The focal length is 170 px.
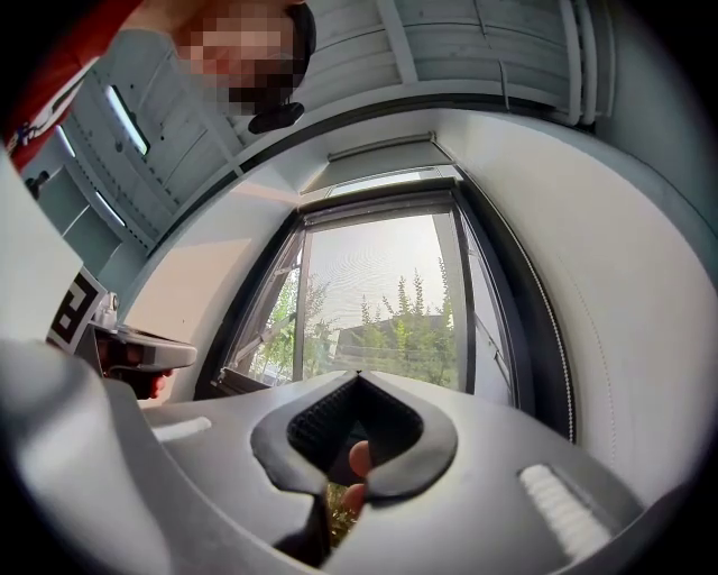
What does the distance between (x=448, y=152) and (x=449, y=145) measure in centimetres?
3.6

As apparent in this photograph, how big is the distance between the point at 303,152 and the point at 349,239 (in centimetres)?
60.4

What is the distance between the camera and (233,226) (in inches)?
17.63

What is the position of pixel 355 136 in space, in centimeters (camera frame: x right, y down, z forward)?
(-2.7, -102.9, 93.9)

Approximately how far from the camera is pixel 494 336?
1.131 ft

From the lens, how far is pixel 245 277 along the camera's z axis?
0.50 m

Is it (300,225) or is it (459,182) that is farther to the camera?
(300,225)

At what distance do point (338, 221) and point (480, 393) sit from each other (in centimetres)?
86.0

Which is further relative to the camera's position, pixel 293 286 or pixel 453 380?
pixel 293 286

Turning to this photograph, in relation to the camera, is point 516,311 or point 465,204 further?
point 465,204

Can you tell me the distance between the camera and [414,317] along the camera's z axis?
1.947 feet

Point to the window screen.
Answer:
(376, 281)

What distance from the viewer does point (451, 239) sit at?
603 millimetres

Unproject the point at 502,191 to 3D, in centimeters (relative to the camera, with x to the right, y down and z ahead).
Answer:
(35.6, -23.8, 31.6)

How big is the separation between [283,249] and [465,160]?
0.79 m

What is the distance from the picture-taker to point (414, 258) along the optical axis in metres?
0.64

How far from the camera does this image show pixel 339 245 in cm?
74.8

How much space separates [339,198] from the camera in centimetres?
68.1
